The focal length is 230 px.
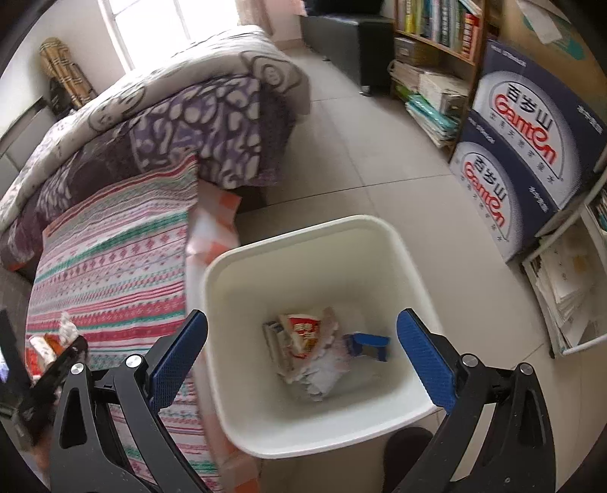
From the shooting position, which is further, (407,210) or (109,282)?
(407,210)

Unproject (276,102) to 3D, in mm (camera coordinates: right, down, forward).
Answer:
(-56, -296, 411)

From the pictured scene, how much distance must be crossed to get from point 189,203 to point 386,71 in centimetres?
98.9

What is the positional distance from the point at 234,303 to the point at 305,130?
2.398 ft

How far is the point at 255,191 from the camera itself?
23.05 inches

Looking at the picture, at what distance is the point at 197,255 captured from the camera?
26.6 centimetres

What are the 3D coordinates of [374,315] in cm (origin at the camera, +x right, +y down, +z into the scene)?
(11.9, 11.4, 37.3)

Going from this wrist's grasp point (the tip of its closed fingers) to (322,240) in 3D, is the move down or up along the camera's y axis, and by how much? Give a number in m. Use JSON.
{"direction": "up", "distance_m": 0.045}

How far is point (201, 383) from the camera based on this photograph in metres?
0.190

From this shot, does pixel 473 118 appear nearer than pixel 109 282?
No

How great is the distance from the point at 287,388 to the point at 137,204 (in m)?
0.427

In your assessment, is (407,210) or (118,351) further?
(407,210)

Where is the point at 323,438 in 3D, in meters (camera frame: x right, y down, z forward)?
(0.018, 0.177, 0.164)

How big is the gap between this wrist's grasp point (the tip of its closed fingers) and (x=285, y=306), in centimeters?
27.8

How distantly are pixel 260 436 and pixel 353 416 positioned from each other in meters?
0.107

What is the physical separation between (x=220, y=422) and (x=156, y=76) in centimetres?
63.0

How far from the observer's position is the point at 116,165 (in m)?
0.363

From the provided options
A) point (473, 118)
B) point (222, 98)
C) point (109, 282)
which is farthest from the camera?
point (473, 118)

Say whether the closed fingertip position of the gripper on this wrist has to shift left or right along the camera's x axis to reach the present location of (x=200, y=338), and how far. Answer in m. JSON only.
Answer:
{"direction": "left", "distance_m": 0.048}

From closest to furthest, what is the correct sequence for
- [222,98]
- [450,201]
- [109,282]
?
[109,282], [222,98], [450,201]

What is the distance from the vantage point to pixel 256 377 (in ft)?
0.937

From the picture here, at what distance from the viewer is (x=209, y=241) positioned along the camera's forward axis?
296 mm

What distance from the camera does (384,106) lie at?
0.851 metres

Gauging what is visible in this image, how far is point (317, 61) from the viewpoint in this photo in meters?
1.274

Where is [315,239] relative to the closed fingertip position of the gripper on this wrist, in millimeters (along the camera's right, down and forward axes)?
(12, -46, 134)

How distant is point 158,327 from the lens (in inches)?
8.67

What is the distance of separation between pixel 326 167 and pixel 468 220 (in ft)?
1.480
